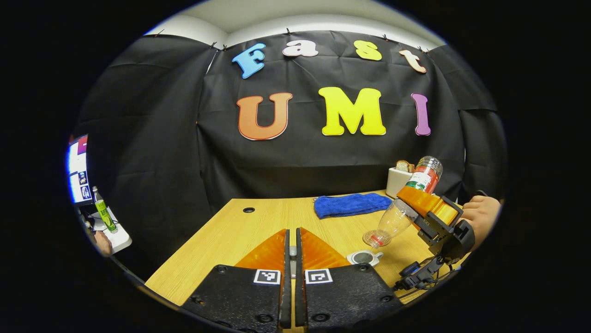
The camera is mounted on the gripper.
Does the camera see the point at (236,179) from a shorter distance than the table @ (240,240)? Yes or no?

no

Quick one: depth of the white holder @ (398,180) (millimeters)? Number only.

569

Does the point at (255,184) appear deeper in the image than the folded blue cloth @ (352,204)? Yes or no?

yes

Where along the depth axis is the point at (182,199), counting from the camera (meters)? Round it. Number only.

0.59

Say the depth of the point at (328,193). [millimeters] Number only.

732

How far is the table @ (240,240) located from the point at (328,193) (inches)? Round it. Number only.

20

